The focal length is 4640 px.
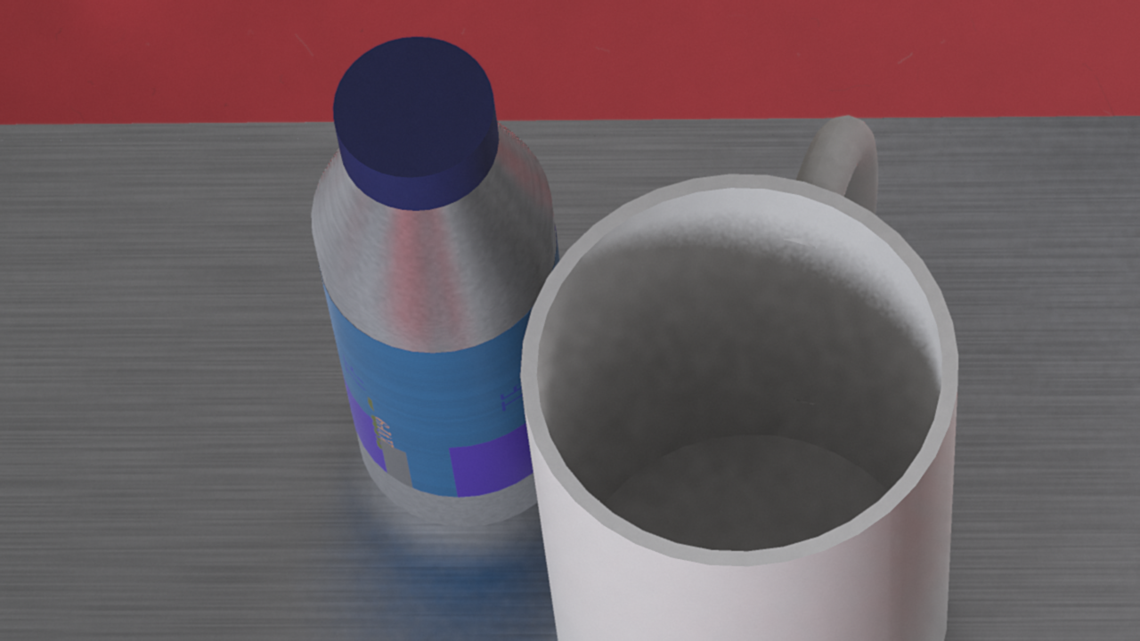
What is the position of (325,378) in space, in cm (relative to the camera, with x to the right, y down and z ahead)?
(-5.2, 1.2, 98.8)

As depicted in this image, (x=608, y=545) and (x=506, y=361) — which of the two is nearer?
(x=608, y=545)

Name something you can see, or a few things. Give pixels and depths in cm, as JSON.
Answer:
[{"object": "bottle", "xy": [434, 279], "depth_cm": 87.8}]

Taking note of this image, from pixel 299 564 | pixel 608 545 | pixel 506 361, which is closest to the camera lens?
pixel 608 545

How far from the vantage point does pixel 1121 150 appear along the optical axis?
1002 millimetres

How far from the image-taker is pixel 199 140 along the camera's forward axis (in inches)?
40.00

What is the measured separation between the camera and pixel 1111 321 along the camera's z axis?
0.984 metres

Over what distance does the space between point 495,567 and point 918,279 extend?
0.142m

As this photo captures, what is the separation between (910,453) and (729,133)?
10.7 centimetres

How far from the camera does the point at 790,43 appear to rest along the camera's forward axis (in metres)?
1.274

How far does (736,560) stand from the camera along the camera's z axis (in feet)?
2.759

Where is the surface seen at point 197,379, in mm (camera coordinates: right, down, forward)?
(-79, 13, 990)

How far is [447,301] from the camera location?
882mm

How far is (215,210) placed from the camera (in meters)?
1.008

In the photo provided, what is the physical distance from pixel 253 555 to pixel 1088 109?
371 millimetres

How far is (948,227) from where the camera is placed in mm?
996

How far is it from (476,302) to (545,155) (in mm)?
130
